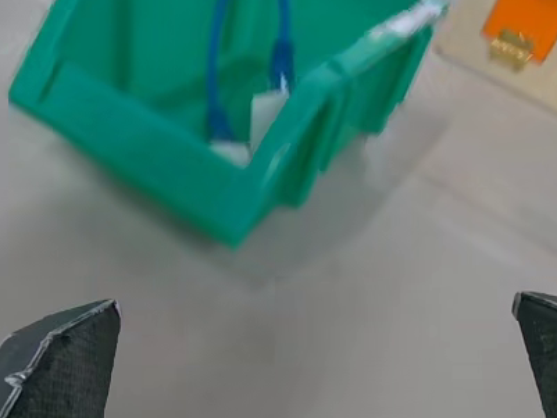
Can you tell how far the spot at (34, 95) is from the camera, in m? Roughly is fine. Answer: 0.21m
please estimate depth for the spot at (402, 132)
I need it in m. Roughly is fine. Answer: 0.34m
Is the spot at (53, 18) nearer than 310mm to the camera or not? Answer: yep
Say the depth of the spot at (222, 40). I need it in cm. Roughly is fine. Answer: 29cm
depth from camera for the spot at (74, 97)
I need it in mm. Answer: 211mm
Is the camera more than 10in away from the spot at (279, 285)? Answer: nope
